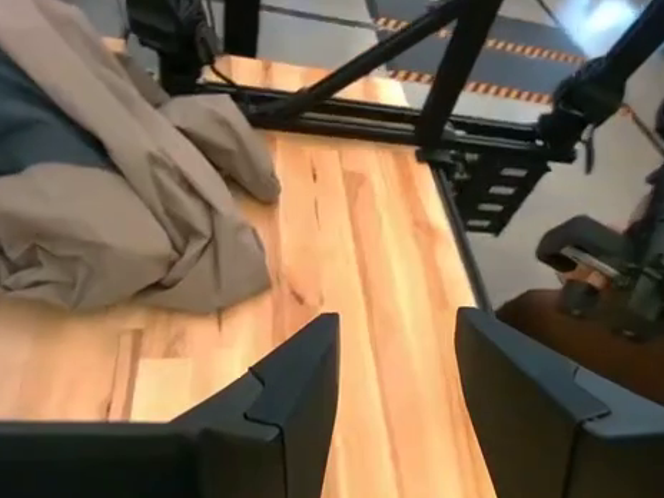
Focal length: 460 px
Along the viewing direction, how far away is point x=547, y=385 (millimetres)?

~67 millimetres

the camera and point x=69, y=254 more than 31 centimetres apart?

Yes

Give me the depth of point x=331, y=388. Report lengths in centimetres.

~9.1 centimetres

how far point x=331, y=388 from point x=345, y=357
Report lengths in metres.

~0.401 metres

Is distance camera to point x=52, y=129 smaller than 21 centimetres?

No

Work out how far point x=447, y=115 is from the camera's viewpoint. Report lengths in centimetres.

~68.3 centimetres

